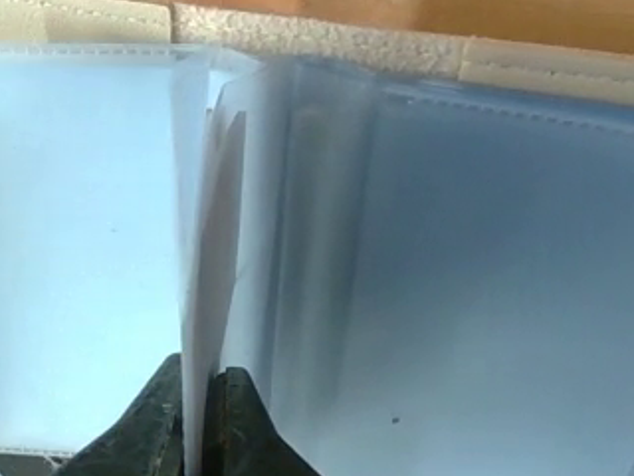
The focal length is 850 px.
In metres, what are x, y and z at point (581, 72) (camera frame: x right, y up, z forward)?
(0.044, 0.028, 0.148)

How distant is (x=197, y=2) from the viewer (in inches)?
8.48

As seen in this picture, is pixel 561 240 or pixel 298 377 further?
pixel 298 377

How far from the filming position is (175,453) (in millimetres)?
100

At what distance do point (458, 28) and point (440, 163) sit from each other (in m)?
0.033

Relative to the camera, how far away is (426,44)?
6.69 inches

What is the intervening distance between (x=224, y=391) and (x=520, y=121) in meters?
0.065

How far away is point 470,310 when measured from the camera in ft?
0.513

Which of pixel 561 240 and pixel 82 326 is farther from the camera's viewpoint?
pixel 82 326

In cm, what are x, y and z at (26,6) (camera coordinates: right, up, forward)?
(-9.0, 7.1, 25.7)

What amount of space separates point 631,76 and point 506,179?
0.025 m

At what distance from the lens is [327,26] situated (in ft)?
0.615

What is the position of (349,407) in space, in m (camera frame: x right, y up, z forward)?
(0.006, -0.033, 0.168)

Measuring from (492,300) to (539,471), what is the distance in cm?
3.6

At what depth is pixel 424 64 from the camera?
0.169 metres

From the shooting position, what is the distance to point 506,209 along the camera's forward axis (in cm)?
14.8

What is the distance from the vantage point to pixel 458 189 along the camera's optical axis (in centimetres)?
14.9

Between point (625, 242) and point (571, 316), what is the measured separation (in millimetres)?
16

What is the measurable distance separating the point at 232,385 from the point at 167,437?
2.5 cm

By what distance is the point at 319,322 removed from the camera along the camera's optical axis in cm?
16.4
